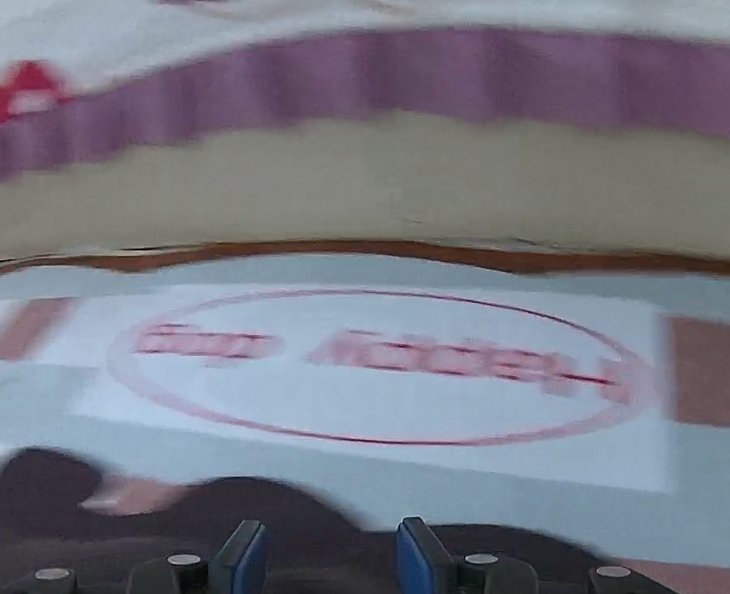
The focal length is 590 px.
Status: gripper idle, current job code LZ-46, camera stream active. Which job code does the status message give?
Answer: Job code LZ-46.
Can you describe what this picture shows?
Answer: A blurry close view of a printed surface with a white rectangle bearing upside-down red lettering inside an oval, a beige band and a purple strip beyond it, and the tips of a gripper at the bottom edge.
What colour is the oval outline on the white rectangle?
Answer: The oval outline is red.
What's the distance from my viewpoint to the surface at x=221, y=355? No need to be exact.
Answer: 12 inches
